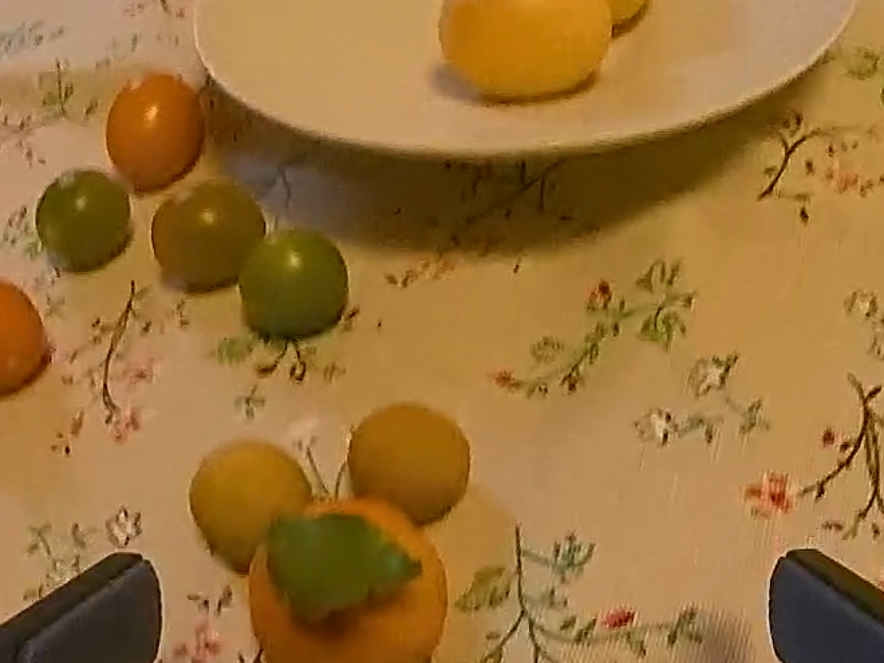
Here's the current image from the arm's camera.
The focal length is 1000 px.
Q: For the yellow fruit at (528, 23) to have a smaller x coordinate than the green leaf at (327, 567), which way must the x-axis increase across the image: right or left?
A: Left
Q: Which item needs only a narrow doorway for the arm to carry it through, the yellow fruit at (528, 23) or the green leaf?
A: The green leaf
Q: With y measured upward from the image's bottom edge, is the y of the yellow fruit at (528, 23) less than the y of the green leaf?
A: No
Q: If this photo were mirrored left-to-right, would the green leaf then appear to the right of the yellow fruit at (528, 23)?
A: Yes
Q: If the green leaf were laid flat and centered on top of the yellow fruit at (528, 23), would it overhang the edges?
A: No
